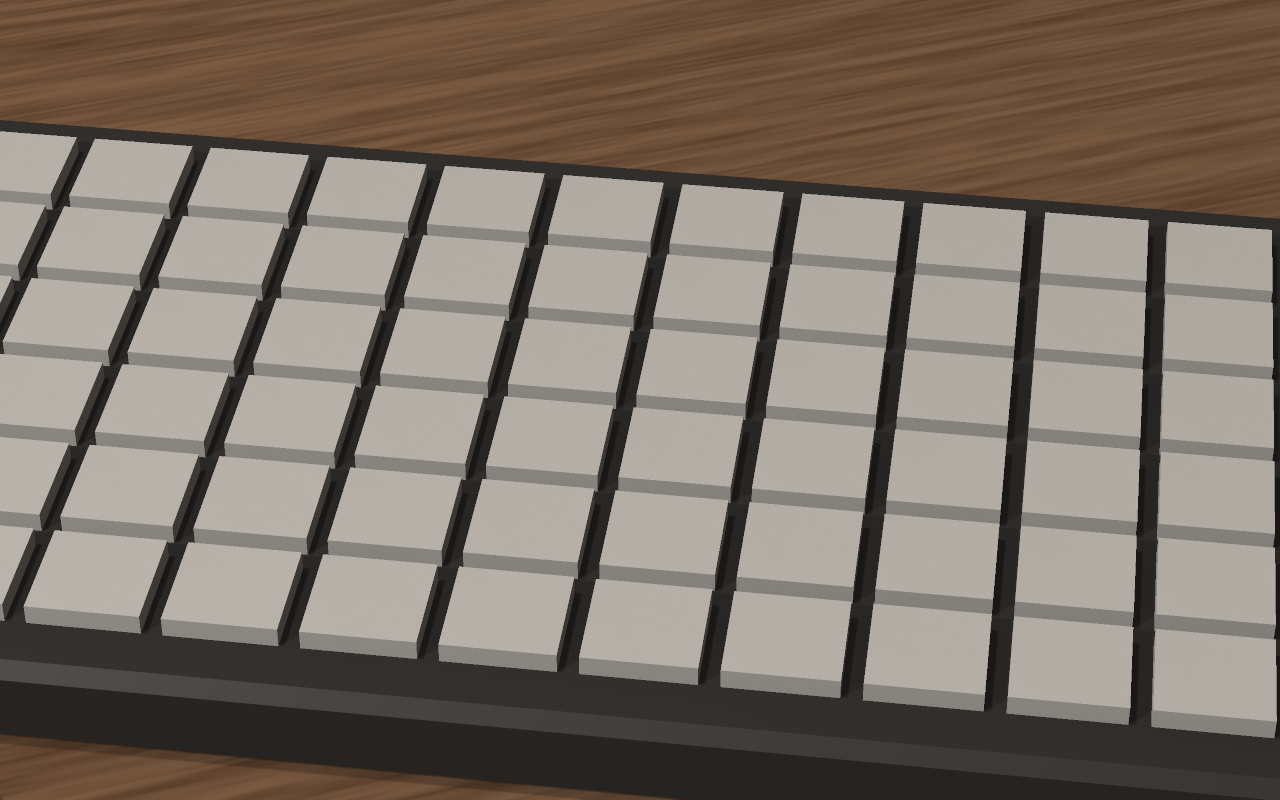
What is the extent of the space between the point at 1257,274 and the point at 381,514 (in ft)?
0.466

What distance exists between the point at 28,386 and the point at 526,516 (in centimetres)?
7.9

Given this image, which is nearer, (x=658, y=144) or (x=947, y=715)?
(x=947, y=715)

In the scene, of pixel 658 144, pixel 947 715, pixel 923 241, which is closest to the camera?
pixel 947 715

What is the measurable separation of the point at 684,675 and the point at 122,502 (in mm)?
86

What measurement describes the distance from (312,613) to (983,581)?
9.1 cm

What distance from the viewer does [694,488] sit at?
498 mm

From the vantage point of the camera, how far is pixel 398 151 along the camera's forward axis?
56.8 cm

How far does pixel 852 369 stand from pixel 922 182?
7.6cm

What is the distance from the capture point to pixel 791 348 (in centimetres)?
52.2

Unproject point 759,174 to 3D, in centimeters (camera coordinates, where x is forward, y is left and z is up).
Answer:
(58.7, -2.0, 3.8)

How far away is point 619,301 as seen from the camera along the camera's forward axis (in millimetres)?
531

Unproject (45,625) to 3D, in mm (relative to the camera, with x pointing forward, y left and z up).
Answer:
(478, 81, -31)

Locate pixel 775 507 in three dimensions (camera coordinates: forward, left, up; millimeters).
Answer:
(493, -19, -15)

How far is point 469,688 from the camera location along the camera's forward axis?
0.469m

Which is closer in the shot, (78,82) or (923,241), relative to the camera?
(923,241)

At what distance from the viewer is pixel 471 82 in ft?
1.998

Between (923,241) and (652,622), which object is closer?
(652,622)

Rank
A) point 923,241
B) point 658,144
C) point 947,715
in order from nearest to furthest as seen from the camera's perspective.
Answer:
point 947,715, point 923,241, point 658,144

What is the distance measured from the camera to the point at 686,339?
52.4cm

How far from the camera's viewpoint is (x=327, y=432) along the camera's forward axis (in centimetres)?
50.6

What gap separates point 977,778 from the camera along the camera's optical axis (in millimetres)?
460

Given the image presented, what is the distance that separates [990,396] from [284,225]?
0.381 feet
